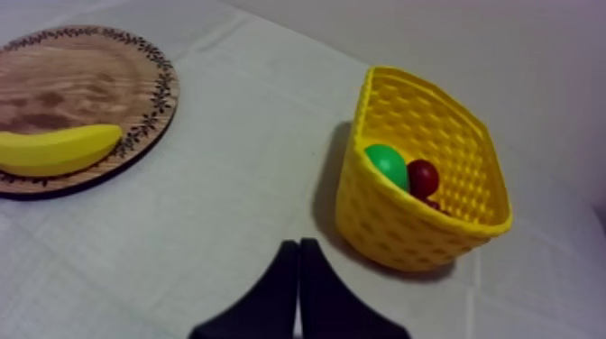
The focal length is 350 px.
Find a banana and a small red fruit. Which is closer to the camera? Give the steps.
Banana: at (53, 153), depth ≈ 23.1 cm
Small red fruit: at (424, 177), depth ≈ 37.4 cm
Depths: 23.1 < 37.4
Closer: banana
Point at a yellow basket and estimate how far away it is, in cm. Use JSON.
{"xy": [405, 234], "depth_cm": 28.0}
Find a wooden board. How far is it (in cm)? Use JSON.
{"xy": [87, 76], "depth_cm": 34.7}
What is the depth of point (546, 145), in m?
0.60
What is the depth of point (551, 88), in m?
0.54
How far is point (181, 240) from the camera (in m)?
0.27
